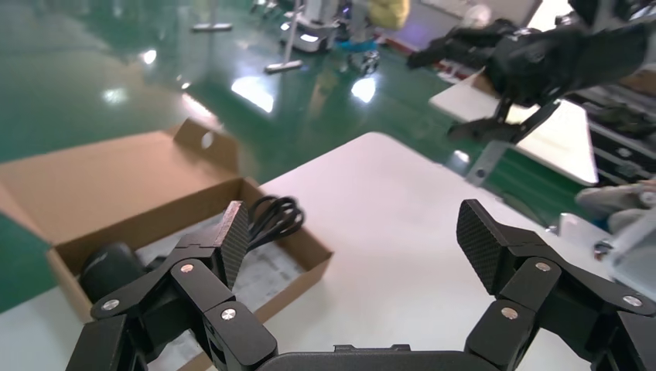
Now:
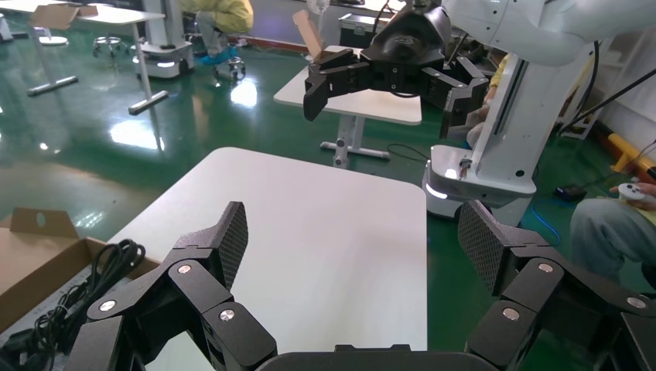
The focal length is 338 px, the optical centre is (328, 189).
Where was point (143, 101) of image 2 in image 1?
[279, 64]
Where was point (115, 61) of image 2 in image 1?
[265, 22]
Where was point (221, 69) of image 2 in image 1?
[355, 59]
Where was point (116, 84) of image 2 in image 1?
[259, 42]
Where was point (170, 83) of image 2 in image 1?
[306, 57]
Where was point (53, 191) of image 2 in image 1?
[180, 117]
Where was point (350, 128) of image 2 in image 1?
[493, 161]
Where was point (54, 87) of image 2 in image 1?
[211, 29]
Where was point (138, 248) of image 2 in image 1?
[298, 214]
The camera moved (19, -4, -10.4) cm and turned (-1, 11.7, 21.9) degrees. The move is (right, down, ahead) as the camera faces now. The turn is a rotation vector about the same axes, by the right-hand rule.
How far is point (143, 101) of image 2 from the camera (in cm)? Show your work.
Match in image 1: (279, 64)
Lens distortion: small
Without the rotation = (279, 64) rotated by (1, -11.7, -21.9) degrees = (158, 92)
Shift in x = 158 - 143 = 15 px
Pixels from centre = 158 - 328 = -170 px
Depth = (focal length * move right - pixels from centre * move ahead) / shift = (338 * 19 - (-170) * (-10.4)) / 15 = (6422 - 1768) / 15 = 4654 / 15 = 310.3 cm
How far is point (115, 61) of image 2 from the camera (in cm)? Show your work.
Match in image 1: (265, 22)
Lens distortion: small
Without the rotation = (265, 22) rotated by (1, -11.7, -21.9) degrees = (124, 53)
Shift in x = 124 - 115 = 9 px, too small to triangulate
Estimated depth: about 418.5 cm
